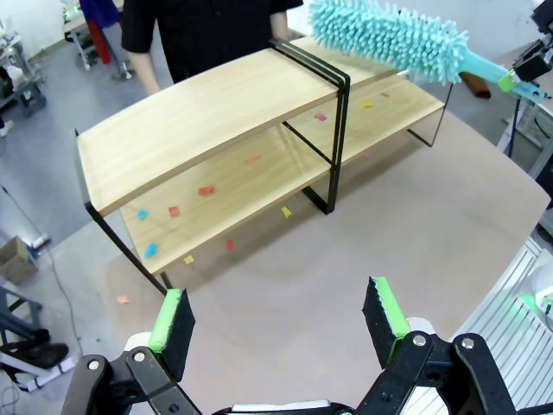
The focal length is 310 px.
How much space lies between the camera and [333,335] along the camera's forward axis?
1.887 feet

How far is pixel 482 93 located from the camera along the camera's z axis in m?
2.38

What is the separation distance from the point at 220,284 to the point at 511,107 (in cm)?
312.4

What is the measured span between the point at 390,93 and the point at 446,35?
0.38 m

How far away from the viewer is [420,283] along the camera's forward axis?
622 millimetres

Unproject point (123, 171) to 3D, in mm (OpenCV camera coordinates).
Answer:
(-208, -55, 388)

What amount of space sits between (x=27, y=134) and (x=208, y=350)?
3283 mm

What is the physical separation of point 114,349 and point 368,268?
131.3 centimetres

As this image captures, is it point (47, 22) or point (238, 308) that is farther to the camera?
point (47, 22)

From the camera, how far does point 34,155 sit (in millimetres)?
2228

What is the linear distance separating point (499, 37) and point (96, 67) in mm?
4492

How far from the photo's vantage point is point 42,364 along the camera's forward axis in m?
1.14

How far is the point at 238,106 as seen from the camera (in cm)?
44.7

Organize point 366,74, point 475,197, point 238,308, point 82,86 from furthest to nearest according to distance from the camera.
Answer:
point 82,86 → point 475,197 → point 238,308 → point 366,74

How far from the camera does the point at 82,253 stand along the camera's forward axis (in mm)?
1630

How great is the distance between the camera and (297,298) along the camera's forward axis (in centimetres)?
62.5

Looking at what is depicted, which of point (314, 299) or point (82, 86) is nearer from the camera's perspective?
point (314, 299)

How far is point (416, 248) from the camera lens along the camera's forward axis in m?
0.67

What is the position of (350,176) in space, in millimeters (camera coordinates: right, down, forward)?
(192, -92, 801)

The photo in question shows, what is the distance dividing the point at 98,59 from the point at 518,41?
4.79 meters

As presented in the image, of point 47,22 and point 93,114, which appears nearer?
point 93,114

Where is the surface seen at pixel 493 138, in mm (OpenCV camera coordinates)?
(1747, -590, 2056)

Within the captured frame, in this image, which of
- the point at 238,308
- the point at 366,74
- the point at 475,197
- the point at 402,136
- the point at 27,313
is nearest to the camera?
the point at 366,74
